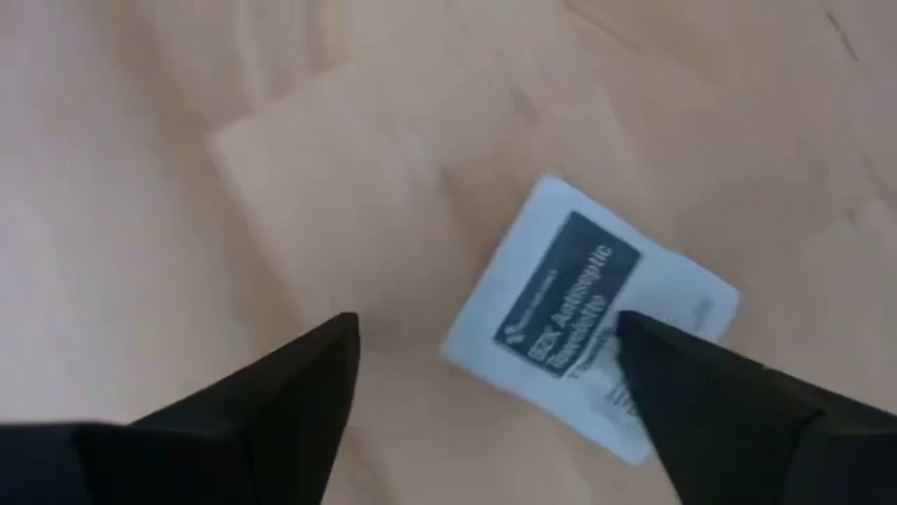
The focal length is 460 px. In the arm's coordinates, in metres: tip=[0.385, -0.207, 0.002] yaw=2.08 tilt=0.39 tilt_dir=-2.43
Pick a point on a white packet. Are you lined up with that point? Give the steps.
White packet: at (578, 268)
Where the gripper would land: (494, 334)
Offset right in the image: about 0.020 m
Offset up in the image: about 0.016 m
Image right, in the arm's axes = (cos(yaw), sin(yaw)) = (cos(2.08), sin(2.08)) = (-0.487, 0.873)
Image up, in the arm's axes = (-sin(yaw), cos(yaw)) = (-0.873, -0.487)
Move = offset right * image right + offset up * image up = 0.020 * (-0.487, 0.873) + 0.016 * (-0.873, -0.487) = (-0.024, 0.010) m
New position = tip + move = (0.385, -0.207) + (-0.024, 0.010) = (0.361, -0.197) m
Distance to move = sqrt((-0.024)^2 + 0.010^2) = 0.026 m
Lined up (within 0.02 m)? 0.026 >= 0.02, so no
